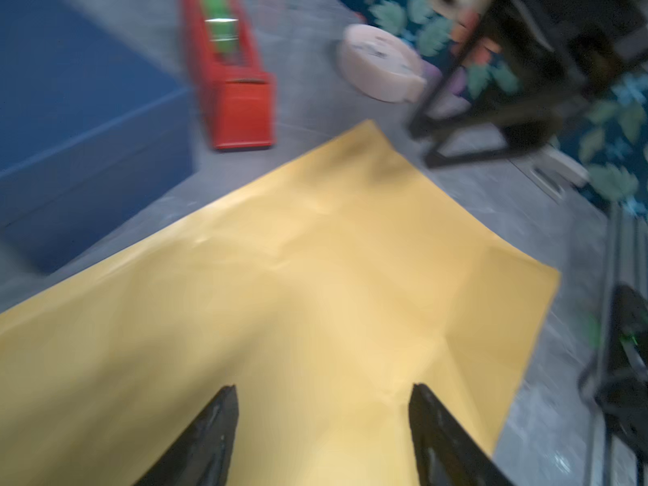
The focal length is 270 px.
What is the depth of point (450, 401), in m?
0.21
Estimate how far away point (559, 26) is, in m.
0.14
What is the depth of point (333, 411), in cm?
18.2
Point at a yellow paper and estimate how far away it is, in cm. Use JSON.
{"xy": [330, 289], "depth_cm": 22.6}
